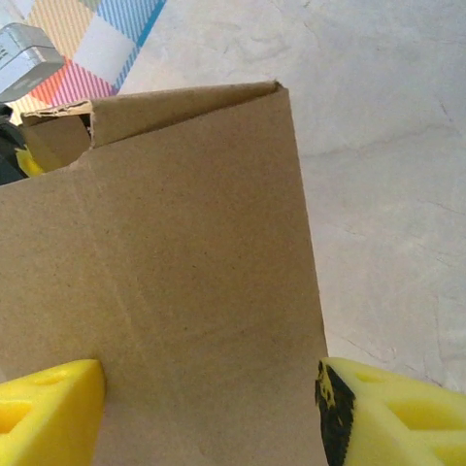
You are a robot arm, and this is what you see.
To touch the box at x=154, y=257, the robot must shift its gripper 0.01 meters left, 0.03 meters up and 0.01 meters forward.
